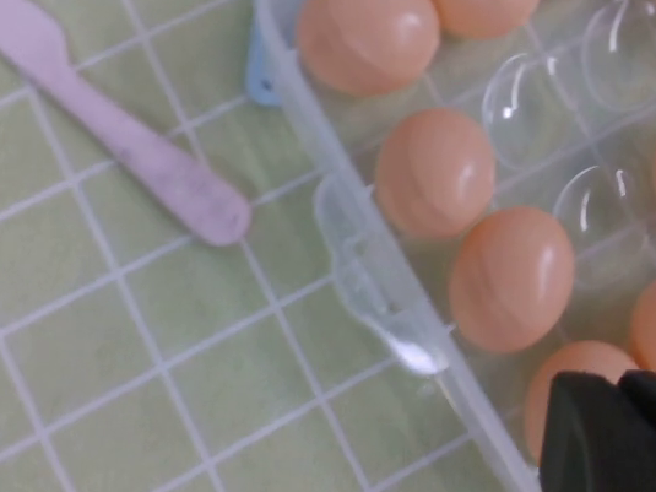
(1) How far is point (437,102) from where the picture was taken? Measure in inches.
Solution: 12.0 in.
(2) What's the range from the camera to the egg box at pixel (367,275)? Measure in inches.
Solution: 11.5 in.
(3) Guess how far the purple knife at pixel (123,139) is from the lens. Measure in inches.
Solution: 11.7 in.
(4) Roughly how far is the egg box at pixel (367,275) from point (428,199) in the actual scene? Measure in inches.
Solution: 2.0 in.
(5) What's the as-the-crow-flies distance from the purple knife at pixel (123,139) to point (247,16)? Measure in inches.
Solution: 2.8 in.
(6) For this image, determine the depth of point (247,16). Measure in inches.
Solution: 12.2 in.
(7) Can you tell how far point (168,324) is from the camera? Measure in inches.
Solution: 11.3 in.
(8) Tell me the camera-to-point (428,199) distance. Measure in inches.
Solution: 10.0 in.
